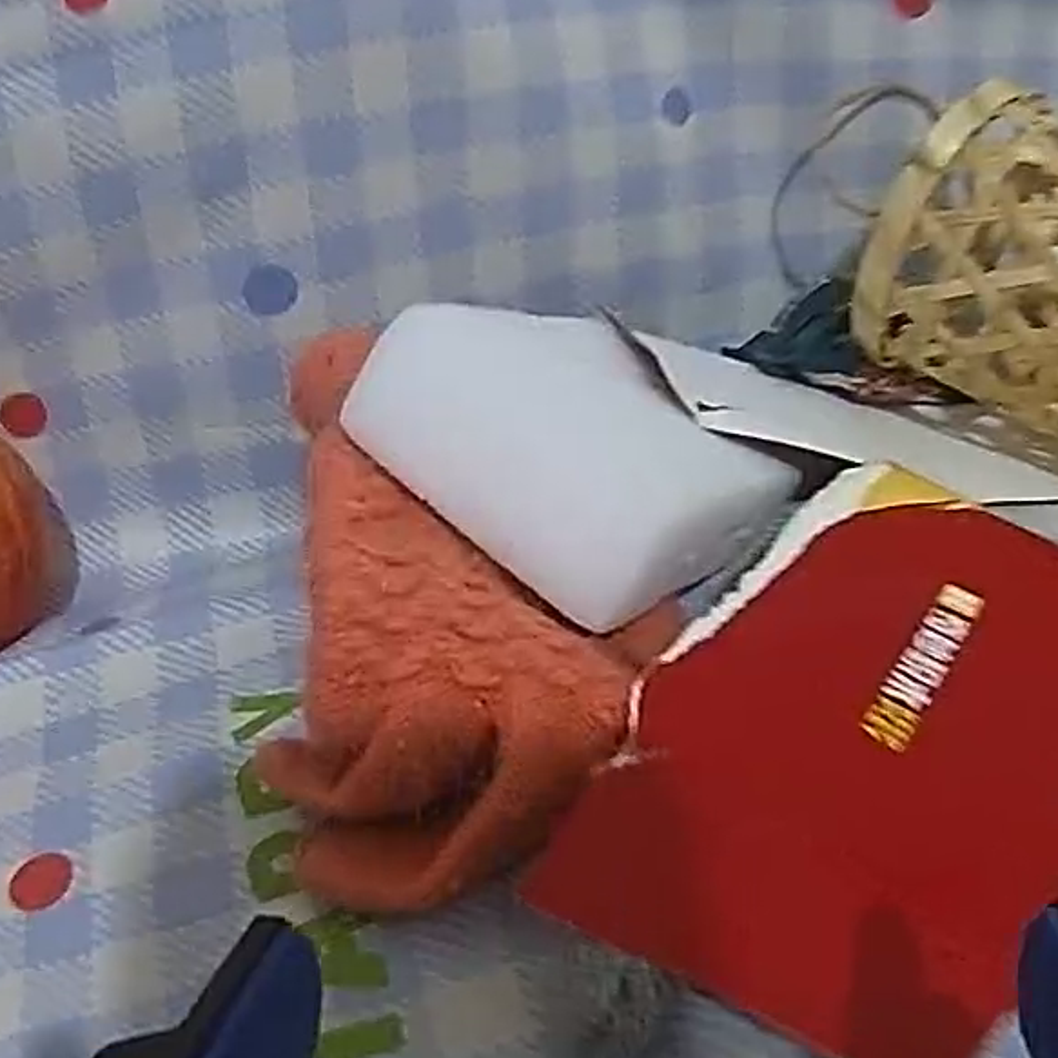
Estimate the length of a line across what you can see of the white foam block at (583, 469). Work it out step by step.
Actual size ≈ 7.8 cm
Edge pixels: (392, 320), (711, 569)
Size in pixels = sqrt((711 - 392)^2 + (569 - 320)^2) = 405 px
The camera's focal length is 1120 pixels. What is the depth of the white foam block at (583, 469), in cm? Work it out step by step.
Distance from the camera = focal length * actual size / size in pixels = 1120 * 7.8 / 405 = 21.6 cm
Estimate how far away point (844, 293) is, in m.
0.339
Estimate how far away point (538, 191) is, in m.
0.303
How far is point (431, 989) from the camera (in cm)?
17.4
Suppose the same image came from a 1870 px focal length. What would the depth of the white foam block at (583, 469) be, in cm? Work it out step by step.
Distance from the camera = focal length * actual size / size in pixels = 1870 * 7.8 / 405 = 36.0 cm
